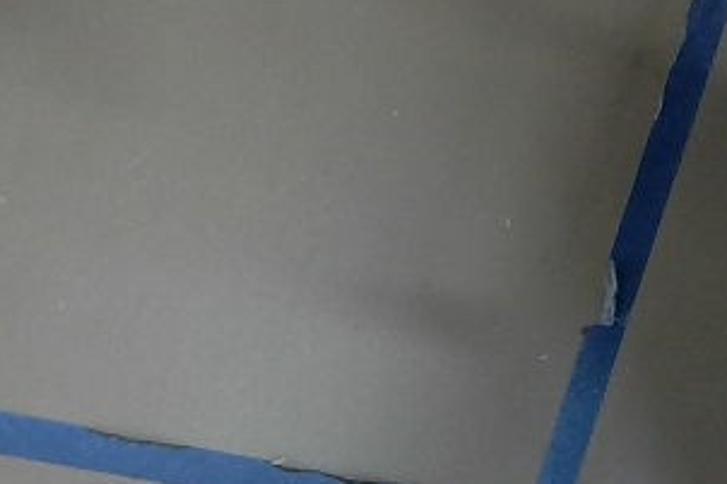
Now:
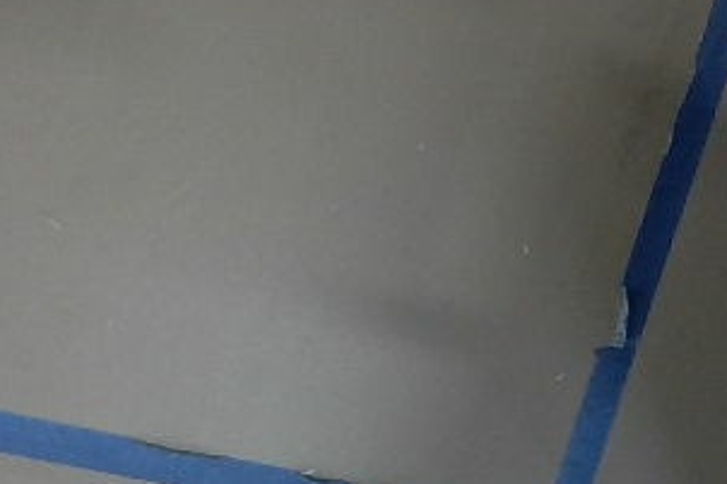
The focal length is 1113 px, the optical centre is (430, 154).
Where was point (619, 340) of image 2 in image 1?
[608, 318]
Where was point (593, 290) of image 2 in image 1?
[579, 265]
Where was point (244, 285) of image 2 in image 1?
[206, 263]
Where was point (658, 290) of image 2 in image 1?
[648, 264]
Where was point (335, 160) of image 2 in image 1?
[303, 128]
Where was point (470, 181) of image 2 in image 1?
[448, 150]
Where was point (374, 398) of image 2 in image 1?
[347, 382]
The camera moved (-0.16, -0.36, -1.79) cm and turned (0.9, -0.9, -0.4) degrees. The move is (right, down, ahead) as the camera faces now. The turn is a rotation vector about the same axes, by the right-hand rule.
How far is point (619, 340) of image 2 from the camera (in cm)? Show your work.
Match in image 1: (608, 318)
Lens distortion: small
With the camera's turn undone = (608, 318) rotated by (-0.9, 0.9, 0.4) degrees = (625, 338)
Shift in x = 625 - 619 = 6 px, too small to triangulate
Estimated depth ~ 28.9 cm
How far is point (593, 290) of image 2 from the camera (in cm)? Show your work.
Match in image 1: (579, 265)
Lens distortion: small
With the camera's turn undone = (579, 265) rotated by (-0.9, 0.9, 0.4) degrees = (596, 284)
Shift in y = 284 - 290 = -6 px, too small to triangulate
Estimated depth ~ 28.5 cm
